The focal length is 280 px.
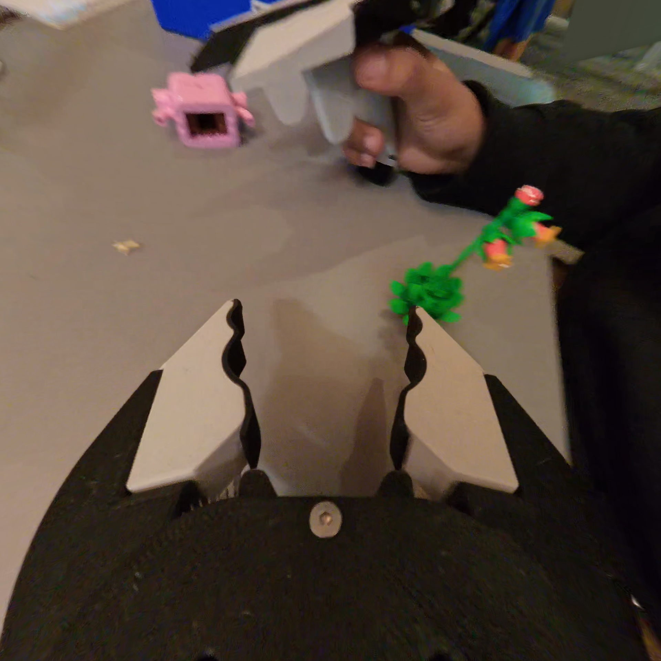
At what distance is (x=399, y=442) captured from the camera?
3.02 inches

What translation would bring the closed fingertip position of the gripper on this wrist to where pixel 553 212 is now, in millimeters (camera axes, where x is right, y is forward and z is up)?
(198, 94, 90)

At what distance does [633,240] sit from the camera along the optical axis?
22.1 centimetres

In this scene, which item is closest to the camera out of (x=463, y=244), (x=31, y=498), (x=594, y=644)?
(x=594, y=644)

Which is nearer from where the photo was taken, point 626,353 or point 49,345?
point 49,345

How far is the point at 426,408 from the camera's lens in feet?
0.25

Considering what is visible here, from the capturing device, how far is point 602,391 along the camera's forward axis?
0.647 feet

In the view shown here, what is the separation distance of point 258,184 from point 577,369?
0.981 feet

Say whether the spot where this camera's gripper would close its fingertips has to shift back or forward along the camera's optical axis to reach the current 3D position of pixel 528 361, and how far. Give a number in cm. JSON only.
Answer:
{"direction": "forward", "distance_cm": 5.1}

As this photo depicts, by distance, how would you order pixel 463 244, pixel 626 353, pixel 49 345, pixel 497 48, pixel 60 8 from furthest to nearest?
1. pixel 497 48
2. pixel 60 8
3. pixel 463 244
4. pixel 626 353
5. pixel 49 345

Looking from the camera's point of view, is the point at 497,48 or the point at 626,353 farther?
the point at 497,48

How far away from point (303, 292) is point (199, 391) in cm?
12.9

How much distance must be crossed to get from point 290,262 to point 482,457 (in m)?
0.18

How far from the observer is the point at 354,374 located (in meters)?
0.18

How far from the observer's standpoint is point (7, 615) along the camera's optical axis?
103 millimetres

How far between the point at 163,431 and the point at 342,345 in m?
0.13

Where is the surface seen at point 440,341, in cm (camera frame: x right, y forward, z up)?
(4.1, 10.3, -0.4)

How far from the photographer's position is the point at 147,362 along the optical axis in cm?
16.2

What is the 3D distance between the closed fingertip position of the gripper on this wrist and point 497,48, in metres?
2.94

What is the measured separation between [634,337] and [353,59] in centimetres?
25.3

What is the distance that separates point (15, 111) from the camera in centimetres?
23.1

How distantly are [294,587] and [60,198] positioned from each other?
283mm

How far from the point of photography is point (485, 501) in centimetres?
5.7

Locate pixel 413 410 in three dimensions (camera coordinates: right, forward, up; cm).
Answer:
(2.3, 7.6, -2.2)

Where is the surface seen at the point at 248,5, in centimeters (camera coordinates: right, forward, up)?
(-8.5, 28.7, 33.7)

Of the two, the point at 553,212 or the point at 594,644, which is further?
the point at 553,212

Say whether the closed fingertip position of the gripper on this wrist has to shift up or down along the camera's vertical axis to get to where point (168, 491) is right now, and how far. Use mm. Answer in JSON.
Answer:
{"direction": "down", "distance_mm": 48}
